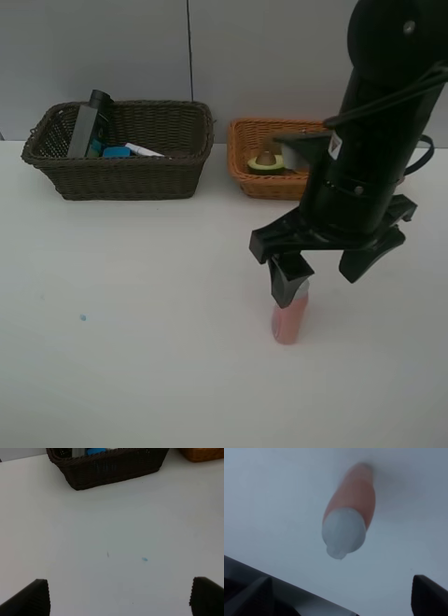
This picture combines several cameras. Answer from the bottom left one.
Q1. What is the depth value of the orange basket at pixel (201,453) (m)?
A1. 0.464 meters.

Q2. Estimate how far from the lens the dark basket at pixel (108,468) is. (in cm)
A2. 41.6 centimeters.

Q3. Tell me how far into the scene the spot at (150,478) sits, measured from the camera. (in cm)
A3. 48.2 centimeters.

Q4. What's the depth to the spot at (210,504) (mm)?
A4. 418 millimeters.

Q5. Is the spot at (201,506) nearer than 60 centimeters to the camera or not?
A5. Yes.

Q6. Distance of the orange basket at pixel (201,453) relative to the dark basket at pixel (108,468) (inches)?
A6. 10.1 inches.

